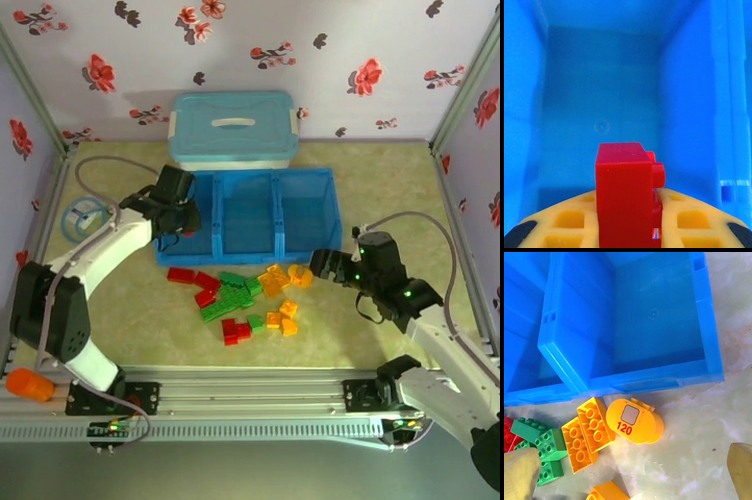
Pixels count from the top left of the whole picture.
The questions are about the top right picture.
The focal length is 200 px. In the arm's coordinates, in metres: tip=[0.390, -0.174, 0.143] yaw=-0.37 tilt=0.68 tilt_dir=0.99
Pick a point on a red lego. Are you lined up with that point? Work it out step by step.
Red lego: at (623, 191)
Going straight down, the gripper lands at: (629, 187)
Error right in the picture ≈ -0.007 m
Error up in the picture ≈ 0.002 m
Picture right, in the arm's axes = (cos(yaw), sin(yaw)) = (cos(-0.37), sin(-0.37)) = (0.932, -0.362)
Picture up, in the arm's axes = (-sin(yaw), cos(yaw)) = (0.362, 0.932)
Move = error right × picture right + error up × picture up = -0.007 × (0.932, -0.362) + 0.002 × (0.362, 0.932) = (-0.006, 0.004) m
Target = tip + move = (0.390, -0.174) + (-0.006, 0.004) = (0.384, -0.170) m
Distance to move = √((-0.006)² + 0.004²) = 0.007 m
Lined up (within 0.02 m)? 0.007 < 0.02, so yes
